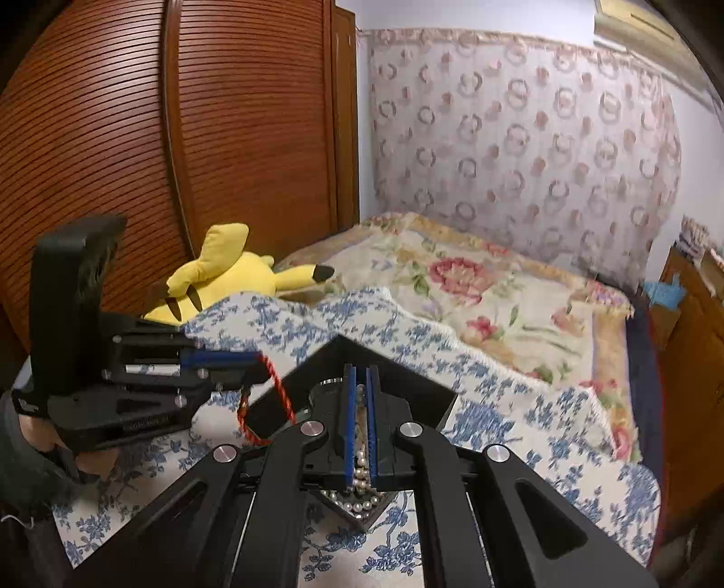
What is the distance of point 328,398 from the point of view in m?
0.099

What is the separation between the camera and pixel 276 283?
69.0 centimetres

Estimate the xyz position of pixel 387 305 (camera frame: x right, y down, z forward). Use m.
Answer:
(0.072, 0.000, 0.753)

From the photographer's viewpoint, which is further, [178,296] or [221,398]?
[178,296]

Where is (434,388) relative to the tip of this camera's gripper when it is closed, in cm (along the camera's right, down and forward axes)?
(6.0, 3.3, 8.9)

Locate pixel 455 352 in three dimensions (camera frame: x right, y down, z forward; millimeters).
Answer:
(237, 119, 661)

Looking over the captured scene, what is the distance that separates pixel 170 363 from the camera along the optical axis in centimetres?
15.9

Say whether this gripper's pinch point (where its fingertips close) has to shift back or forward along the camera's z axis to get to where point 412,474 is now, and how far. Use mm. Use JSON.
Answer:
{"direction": "back", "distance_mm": 64}

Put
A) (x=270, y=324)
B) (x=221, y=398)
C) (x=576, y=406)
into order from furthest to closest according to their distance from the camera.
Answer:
(x=576, y=406)
(x=270, y=324)
(x=221, y=398)

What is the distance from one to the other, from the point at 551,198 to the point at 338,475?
196.7 centimetres

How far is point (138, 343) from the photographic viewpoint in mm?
141

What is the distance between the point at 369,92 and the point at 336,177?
1164 millimetres

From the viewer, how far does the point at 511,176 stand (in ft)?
4.925

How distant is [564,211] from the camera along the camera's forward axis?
4.535ft

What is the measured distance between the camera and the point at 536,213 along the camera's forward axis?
151.6cm

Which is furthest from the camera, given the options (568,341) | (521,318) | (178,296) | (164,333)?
(521,318)

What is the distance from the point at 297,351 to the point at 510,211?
1831 mm

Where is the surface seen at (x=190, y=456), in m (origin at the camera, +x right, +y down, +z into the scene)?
(-0.170, 0.151, 0.210)

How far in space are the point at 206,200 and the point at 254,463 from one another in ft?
2.980

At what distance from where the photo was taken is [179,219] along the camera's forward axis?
2.389ft

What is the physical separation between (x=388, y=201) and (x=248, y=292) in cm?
195.0

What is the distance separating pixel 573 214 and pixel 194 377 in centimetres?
201.1

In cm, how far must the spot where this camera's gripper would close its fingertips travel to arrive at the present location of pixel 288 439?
6.1

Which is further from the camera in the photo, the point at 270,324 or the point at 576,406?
the point at 576,406

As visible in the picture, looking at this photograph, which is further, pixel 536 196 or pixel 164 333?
pixel 536 196

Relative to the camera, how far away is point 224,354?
169 mm

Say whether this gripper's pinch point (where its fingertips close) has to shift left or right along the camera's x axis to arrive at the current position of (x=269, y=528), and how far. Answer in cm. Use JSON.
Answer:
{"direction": "left", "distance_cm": 2.0}
